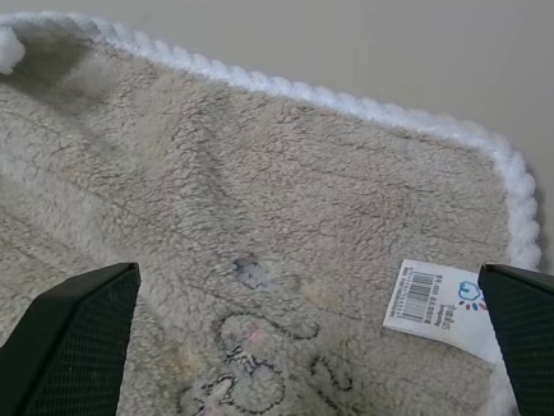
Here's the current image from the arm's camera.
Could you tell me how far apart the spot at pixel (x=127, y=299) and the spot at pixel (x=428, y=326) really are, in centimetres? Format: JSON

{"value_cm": 8.9}

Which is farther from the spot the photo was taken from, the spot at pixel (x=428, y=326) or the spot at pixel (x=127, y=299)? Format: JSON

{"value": "spot at pixel (x=428, y=326)"}

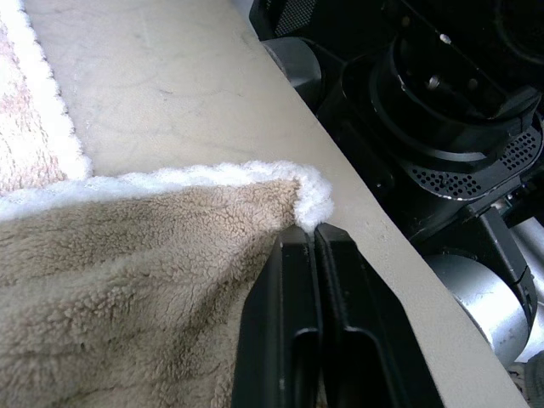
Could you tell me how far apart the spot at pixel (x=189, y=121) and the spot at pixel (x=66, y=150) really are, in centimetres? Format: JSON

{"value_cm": 3.9}

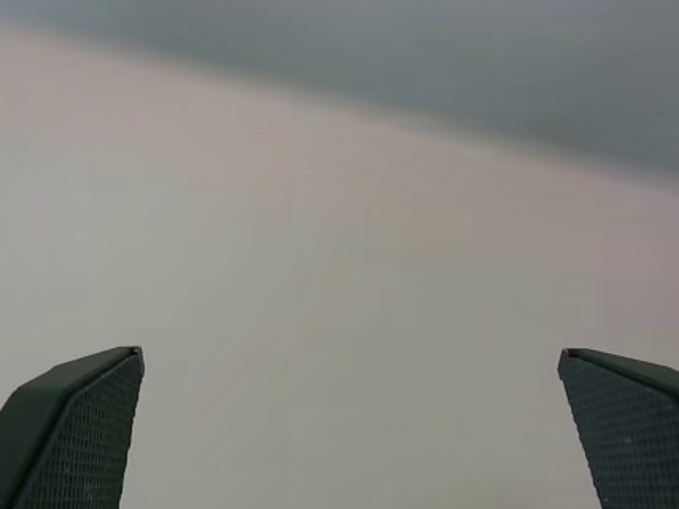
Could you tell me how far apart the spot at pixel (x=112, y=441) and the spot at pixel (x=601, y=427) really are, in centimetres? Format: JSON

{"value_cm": 7.0}

